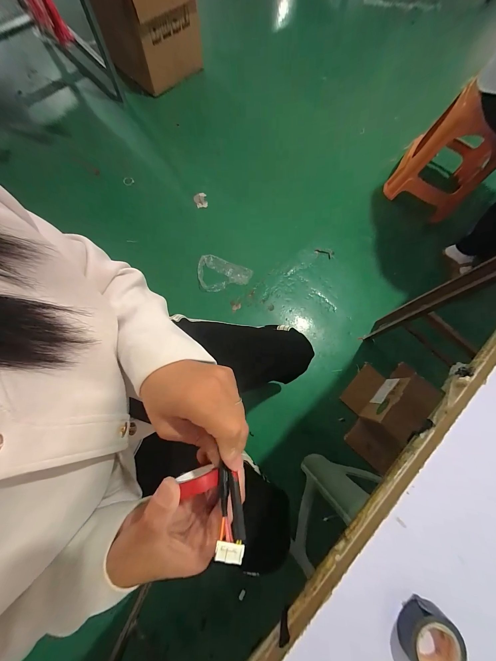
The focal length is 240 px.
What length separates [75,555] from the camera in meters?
0.220

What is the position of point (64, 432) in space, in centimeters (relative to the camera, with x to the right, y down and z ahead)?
(-15.1, 8.4, 20.1)

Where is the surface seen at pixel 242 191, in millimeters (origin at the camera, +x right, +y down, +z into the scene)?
(-33, -845, 1483)

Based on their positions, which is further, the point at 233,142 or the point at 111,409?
the point at 233,142

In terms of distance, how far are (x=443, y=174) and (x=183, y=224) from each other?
1565 millimetres

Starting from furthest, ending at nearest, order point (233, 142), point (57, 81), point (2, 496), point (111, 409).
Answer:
point (57, 81) → point (233, 142) → point (111, 409) → point (2, 496)

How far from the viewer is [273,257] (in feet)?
5.971

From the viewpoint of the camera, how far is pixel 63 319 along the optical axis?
0.659 ft

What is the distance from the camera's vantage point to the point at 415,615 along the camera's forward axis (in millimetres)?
214

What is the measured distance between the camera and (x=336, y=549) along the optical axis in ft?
0.819

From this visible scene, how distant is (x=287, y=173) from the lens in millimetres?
1357

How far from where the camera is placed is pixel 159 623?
781 mm

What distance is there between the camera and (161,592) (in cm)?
86.8

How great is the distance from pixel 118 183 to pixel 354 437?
1.880 metres

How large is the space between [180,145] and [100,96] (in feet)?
1.847

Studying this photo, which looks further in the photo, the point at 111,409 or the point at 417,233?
the point at 417,233

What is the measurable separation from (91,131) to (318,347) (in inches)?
68.32

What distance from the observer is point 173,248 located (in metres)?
1.818

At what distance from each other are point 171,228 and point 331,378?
1463 mm

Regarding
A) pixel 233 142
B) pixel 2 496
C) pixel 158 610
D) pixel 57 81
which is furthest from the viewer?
pixel 57 81

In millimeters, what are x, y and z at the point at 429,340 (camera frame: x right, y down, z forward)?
(622, 36, 836)

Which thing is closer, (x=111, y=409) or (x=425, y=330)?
(x=111, y=409)

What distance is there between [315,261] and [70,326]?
1.138m
